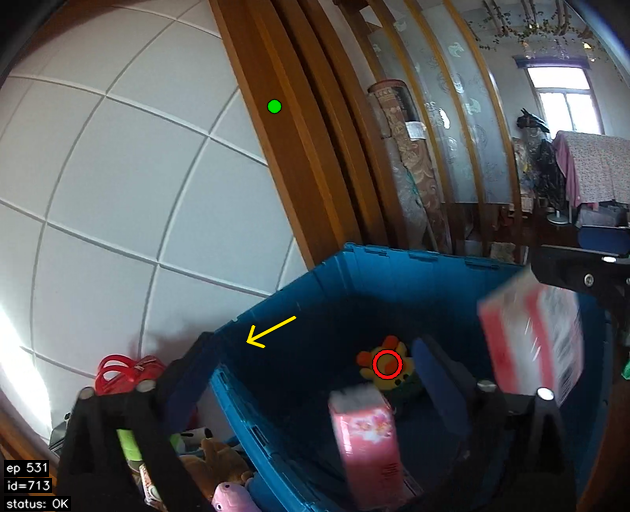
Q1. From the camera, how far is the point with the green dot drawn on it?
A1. About 63.6 cm.

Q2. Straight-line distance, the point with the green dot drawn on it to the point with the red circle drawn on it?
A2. About 78.6 cm.

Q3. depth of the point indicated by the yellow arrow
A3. About 46.3 cm.

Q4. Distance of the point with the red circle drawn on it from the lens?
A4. About 48.2 cm.

